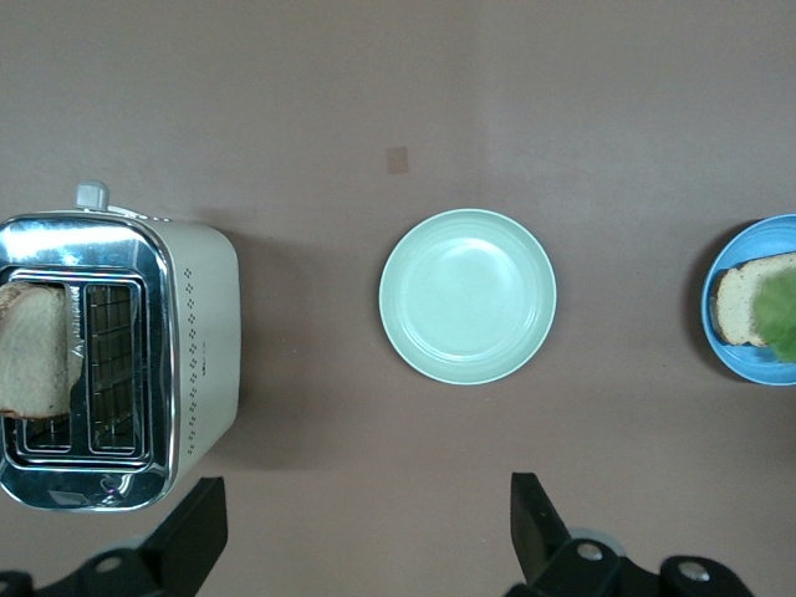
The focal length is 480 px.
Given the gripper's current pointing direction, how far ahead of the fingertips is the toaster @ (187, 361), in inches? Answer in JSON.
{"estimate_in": 9.6}
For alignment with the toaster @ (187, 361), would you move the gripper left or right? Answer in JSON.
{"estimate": "left"}
